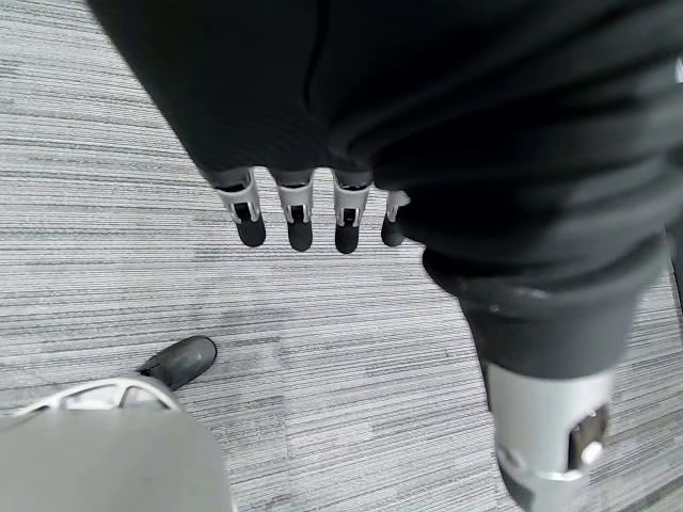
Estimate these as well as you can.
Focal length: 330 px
Given point 366,437 and point 410,227, return the one closer to the camera. Tell me briefly. Looking at point 366,437 and point 410,227, the camera sits closer to point 410,227.
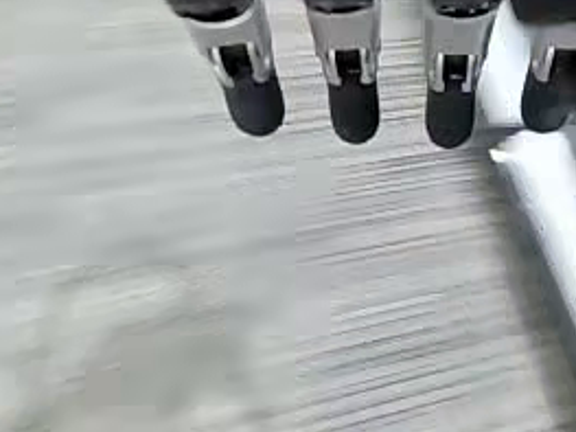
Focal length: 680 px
Given point 570,93 and point 165,178, return the one closer to the camera. Tell me briefly. Looking at point 570,93 and point 165,178, the camera sits closer to point 570,93.
